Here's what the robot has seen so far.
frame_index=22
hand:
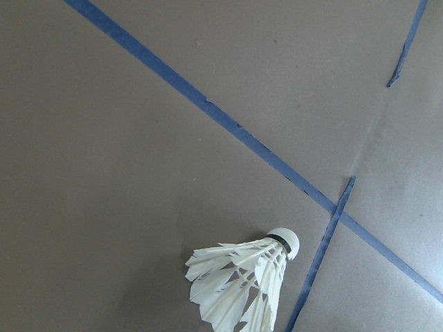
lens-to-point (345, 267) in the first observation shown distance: 31.5cm
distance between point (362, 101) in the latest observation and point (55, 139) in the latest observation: 27.7cm
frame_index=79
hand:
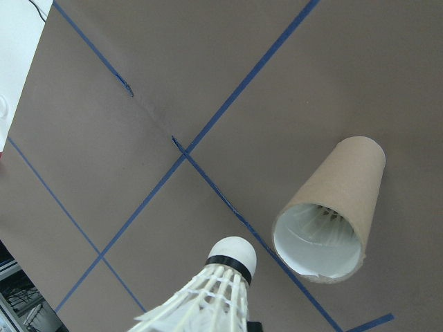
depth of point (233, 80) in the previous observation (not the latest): 24.5cm
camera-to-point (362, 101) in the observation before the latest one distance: 32.4cm
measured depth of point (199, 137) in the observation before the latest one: 23.2cm
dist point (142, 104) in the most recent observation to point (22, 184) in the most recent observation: 52.9cm
